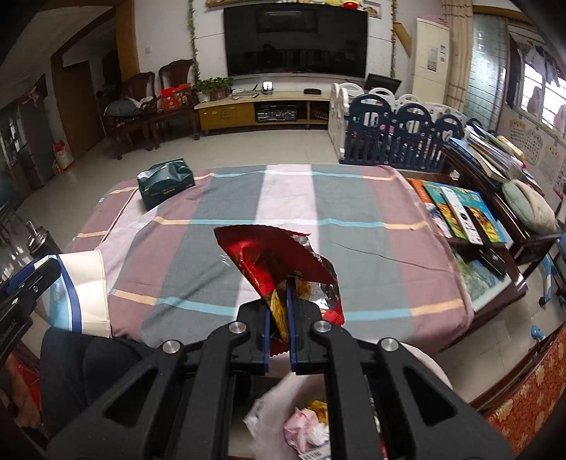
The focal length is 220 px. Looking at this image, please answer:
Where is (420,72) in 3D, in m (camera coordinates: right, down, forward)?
(1.647, -1.856, 1.641)

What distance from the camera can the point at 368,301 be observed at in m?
0.323

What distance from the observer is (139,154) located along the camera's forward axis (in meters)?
2.194

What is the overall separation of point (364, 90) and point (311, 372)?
9.548 feet

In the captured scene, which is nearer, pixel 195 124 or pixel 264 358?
pixel 264 358

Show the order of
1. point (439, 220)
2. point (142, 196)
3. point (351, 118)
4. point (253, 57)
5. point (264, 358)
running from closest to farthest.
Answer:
1. point (264, 358)
2. point (439, 220)
3. point (142, 196)
4. point (351, 118)
5. point (253, 57)

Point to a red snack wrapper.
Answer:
[269, 254]

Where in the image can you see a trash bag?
[279, 418]

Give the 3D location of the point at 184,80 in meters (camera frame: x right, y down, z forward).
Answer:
(-1.236, -1.933, 2.121)

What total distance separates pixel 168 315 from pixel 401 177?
2.305ft

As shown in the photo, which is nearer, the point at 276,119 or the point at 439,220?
the point at 439,220

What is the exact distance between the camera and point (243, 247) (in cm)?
10.3

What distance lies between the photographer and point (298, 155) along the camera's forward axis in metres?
1.825

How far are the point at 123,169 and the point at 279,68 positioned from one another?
217.1 cm

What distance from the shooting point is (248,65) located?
2034 millimetres

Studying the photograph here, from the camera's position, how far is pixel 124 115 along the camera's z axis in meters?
1.929

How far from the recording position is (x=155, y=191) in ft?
1.646

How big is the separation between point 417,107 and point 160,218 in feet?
5.922

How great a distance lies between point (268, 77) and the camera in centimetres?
217.6
